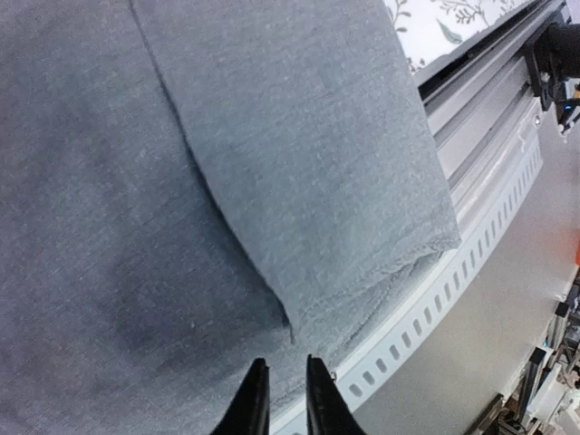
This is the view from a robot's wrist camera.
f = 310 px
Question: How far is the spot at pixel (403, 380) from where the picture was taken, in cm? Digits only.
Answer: 18.1

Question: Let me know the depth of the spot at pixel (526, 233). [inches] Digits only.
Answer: 9.3

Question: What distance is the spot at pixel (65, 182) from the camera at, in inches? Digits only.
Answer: 3.0

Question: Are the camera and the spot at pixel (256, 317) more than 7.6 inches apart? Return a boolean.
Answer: False

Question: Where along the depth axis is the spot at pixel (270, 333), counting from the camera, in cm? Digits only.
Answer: 11.4

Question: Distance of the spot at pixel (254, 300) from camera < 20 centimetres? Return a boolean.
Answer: True

